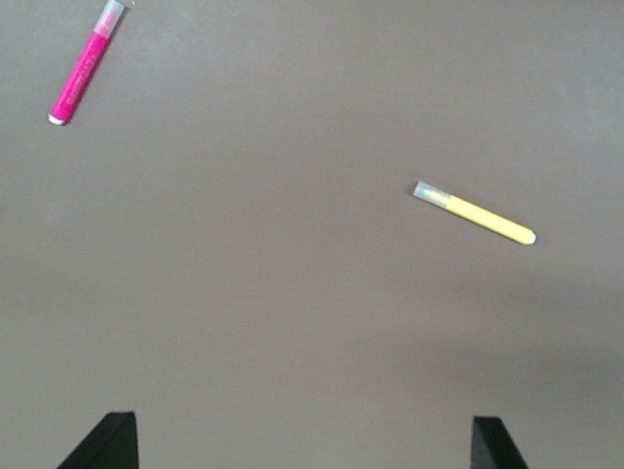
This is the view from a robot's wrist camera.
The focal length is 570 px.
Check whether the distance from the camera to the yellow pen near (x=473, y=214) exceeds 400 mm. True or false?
True.
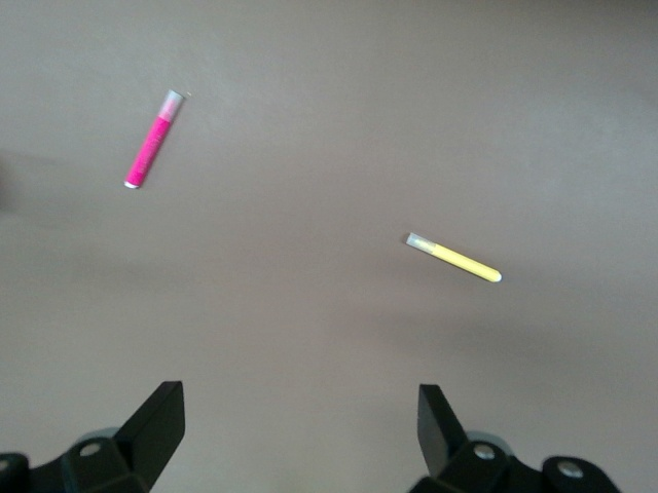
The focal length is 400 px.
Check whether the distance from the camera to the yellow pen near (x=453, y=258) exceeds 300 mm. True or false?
True.
